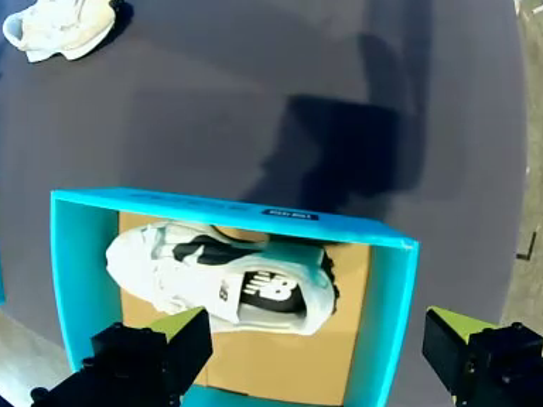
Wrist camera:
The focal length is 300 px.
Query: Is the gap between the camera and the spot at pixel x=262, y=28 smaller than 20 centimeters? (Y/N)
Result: N.
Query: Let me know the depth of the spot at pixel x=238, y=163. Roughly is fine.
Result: 38 centimeters.
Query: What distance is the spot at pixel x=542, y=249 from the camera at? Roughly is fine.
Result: 103 centimeters.
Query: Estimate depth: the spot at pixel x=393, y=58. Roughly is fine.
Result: 35 centimeters.
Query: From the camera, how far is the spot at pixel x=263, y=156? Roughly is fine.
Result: 37 centimeters.
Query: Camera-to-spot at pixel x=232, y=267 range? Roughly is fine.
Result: 29 centimeters.
